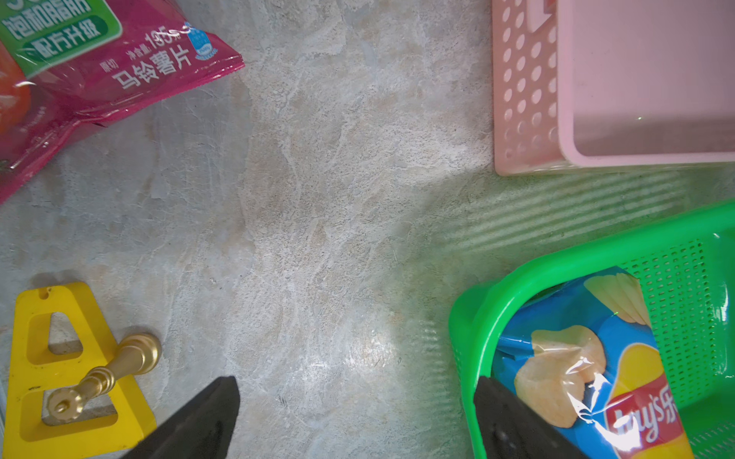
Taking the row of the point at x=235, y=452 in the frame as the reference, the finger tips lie above it.
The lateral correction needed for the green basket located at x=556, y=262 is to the right.
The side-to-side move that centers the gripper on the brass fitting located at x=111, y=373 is 163 mm to the left.
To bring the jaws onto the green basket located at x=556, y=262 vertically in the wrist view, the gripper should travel 12 mm up.
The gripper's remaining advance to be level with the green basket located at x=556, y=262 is 60 mm.
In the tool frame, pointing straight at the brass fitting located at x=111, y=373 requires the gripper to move down.
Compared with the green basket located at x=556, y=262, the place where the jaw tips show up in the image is lower.
